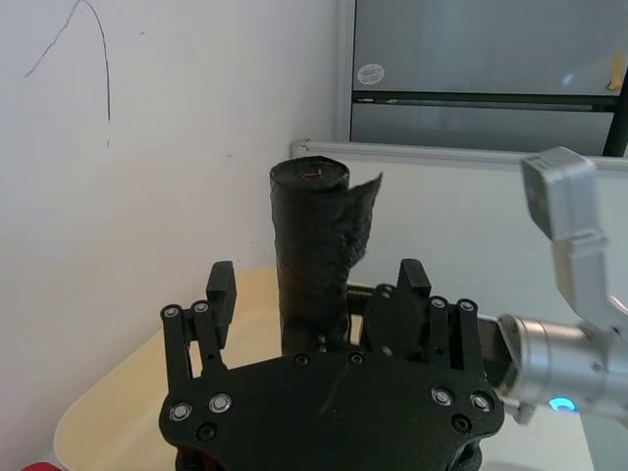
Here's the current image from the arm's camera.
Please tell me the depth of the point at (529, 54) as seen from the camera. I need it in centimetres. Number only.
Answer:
89.8
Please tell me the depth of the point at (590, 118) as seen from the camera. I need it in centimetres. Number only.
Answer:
90.7
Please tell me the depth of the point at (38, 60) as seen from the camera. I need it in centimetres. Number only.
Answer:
33.1
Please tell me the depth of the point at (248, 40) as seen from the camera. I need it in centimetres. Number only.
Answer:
62.2
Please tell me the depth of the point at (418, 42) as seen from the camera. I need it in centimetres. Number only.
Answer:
96.2
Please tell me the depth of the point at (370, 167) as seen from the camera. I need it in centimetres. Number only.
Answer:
78.7
